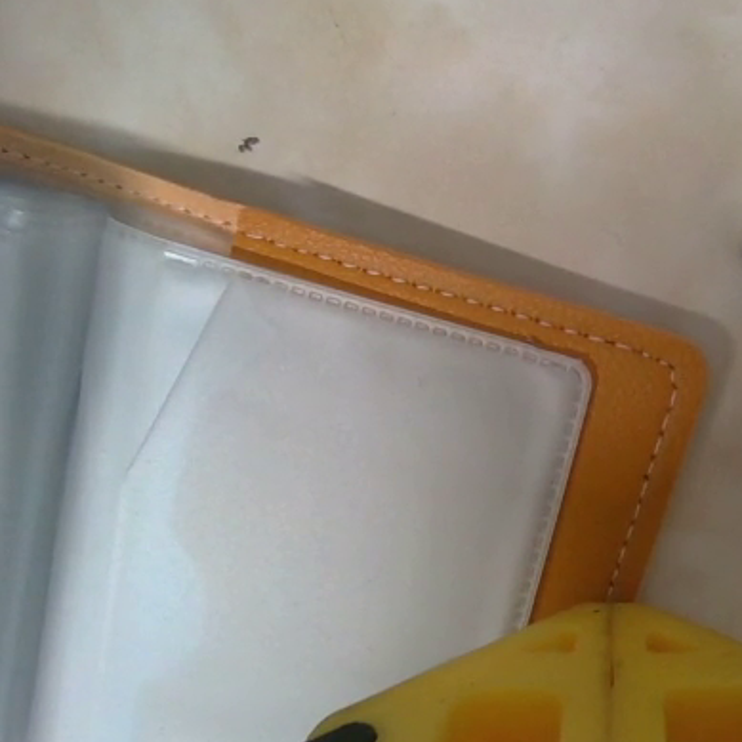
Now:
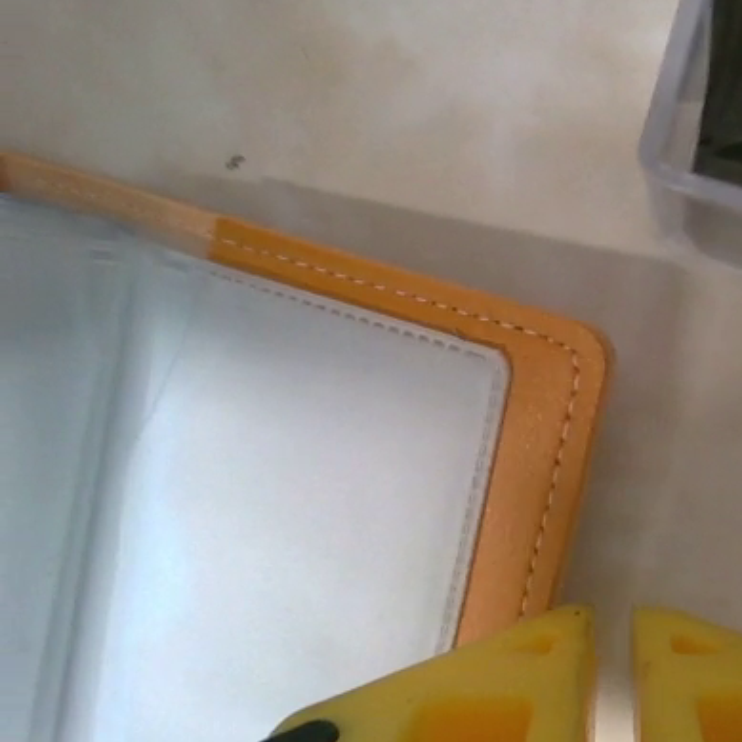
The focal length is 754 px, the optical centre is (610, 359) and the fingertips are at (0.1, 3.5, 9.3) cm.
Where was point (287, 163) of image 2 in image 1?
[309, 147]
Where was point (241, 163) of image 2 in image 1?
[254, 145]
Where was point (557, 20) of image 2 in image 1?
out of view
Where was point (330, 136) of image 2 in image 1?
[362, 119]
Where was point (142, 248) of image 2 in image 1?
[138, 240]
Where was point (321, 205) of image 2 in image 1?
[347, 202]
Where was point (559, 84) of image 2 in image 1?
[634, 71]
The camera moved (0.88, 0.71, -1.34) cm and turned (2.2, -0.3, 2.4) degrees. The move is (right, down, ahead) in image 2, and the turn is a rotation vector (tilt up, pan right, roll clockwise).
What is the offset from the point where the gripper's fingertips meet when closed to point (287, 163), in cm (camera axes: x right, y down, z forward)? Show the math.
Same point in image 1: (309, 147)
Lens distortion: small
With the camera's turn undone = (309, 147) rotated by (-2.2, 0.3, -2.4) degrees = (309, 191)
Shift in y = 191 − 163 = 28 px
Pixels from centre = 191 − 359 = -168 px
Depth = (focal length × move down − pixels from centre × move ahead) / shift = (754 × 0.71 − (-168) × (-1.34)) / 28 = (535.34 − 225.12) / 28 = 310.22 / 28 = 11.1 cm
Right of the camera = (x − centre x) × depth / focal length = (287 − 610) × 11.1 / 754 = -4.8 cm
Down from the camera = (y − centre y) × depth / focal length = (163 − 359) × 11.1 / 754 = -2.9 cm
Offset = (right, down, depth) − fingertips = (-4.8, -2.9, 11.1) − (0.1, 3.5, 9.3) = (-4.9, -6.4, 1.8) cm
Would the fingertips close on that exact spot? no
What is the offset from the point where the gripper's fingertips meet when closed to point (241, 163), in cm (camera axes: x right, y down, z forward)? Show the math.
Same point in image 1: (254, 145)
Lens distortion: small
With the camera's turn undone = (254, 145) rotated by (-2.2, 0.3, -2.4) degrees = (254, 191)
Shift in y = 191 − 163 = 28 px
Pixels from centre = 191 − 359 = -168 px
Depth = (focal length × move down − pixels from centre × move ahead) / shift = (754 × 0.71 − (-168) × (-1.34)) / 28 = (535.34 − 225.12) / 28 = 310.22 / 28 = 11.1 cm
Right of the camera = (x − centre x) × depth / focal length = (241 − 610) × 11.1 / 754 = -5.4 cm
Down from the camera = (y − centre y) × depth / focal length = (163 − 359) × 11.1 / 754 = -2.9 cm
Offset = (right, down, depth) − fingertips = (-5.4, -2.9, 11.1) − (0.1, 3.5, 9.3) = (-5.5, -6.4, 1.8) cm
Would the fingertips close on that exact spot? no
